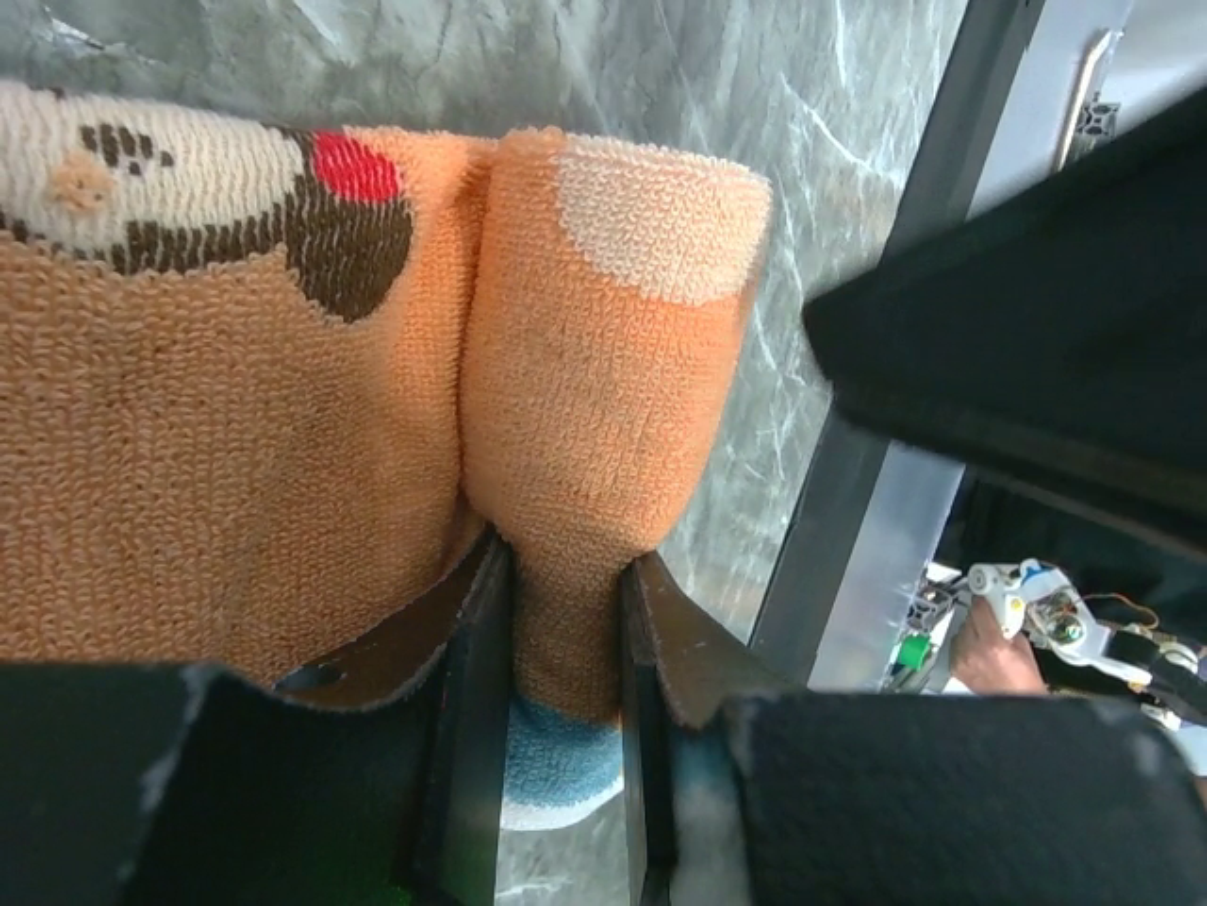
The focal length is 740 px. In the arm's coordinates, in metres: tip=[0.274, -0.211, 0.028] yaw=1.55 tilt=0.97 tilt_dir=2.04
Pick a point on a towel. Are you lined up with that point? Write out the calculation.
Towel: at (298, 353)
Where the gripper would land if lowered vertically: (522, 522)
Offset right in the image ≈ -0.047 m
Offset up in the image ≈ 0.052 m
Image right, in the arm's axes = (cos(yaw), sin(yaw)) = (cos(1.55), sin(1.55)) = (0.021, 1.000)
Image up, in the arm's axes = (-sin(yaw), cos(yaw)) = (-1.000, 0.021)
Move = offset right · image right + offset up · image up = -0.047 · (0.021, 1.000) + 0.052 · (-1.000, 0.021) = (-0.053, -0.046) m
New position = tip + move = (0.274, -0.211) + (-0.053, -0.046) = (0.221, -0.257) m
Distance to move = √((-0.053)² + (-0.046)²) = 0.070 m
Lined up (within 0.02 m)? 0.070 ≥ 0.02, so no
